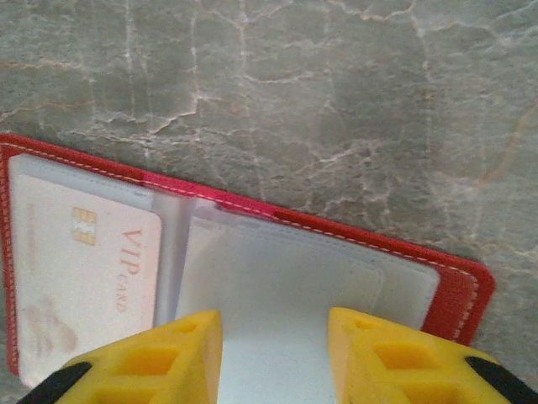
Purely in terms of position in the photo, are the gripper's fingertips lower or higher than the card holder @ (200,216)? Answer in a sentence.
The gripper's fingertips are lower in the photo.

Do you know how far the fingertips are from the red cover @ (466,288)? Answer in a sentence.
The red cover @ (466,288) is located 0.052 metres from the end effector's fingertips.

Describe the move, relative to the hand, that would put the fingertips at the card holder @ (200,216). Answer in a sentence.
Seen from the gripper's frame, the fingertips reach the card holder @ (200,216) by moving 0.023 metres to the left, 0.023 metres up and 0.021 metres forward.

